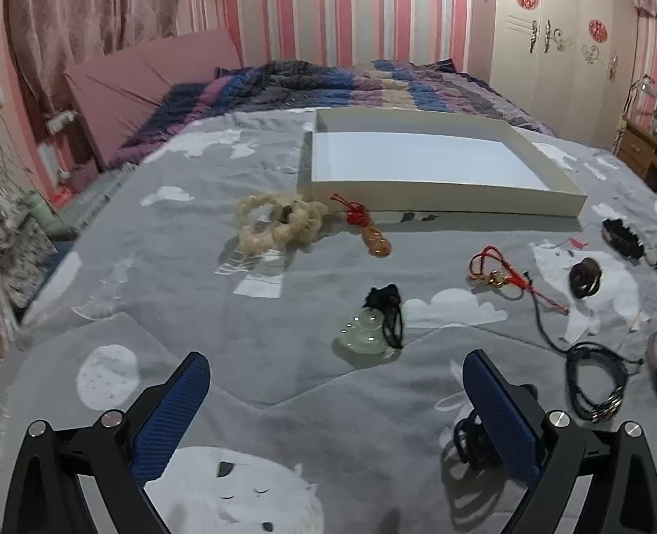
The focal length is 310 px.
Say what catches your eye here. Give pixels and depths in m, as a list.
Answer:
- striped quilt [335,84]: 1.524 m
- empty white box [435,162]: 0.371 m

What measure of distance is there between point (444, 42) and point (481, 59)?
465mm

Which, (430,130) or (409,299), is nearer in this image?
(409,299)

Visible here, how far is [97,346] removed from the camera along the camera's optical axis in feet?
0.610

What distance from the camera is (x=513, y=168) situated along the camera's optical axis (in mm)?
372

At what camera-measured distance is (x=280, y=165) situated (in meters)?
0.368

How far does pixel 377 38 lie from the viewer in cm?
225.9

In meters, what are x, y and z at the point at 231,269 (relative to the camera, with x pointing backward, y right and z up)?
(-0.242, -0.079, -0.002)

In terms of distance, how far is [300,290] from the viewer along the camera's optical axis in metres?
0.226

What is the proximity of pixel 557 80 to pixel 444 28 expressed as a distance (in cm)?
112.7

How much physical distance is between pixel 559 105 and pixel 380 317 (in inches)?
116.47

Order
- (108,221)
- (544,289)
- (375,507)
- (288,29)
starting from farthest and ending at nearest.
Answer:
(288,29)
(108,221)
(544,289)
(375,507)

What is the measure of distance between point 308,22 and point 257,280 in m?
3.000

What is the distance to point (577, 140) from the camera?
202.4cm

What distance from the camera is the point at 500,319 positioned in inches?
7.86

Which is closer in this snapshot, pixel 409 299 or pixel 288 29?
pixel 409 299

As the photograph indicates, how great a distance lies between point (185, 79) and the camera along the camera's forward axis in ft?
5.533

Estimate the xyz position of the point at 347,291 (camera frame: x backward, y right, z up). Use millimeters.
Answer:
(-224, 14, -18)
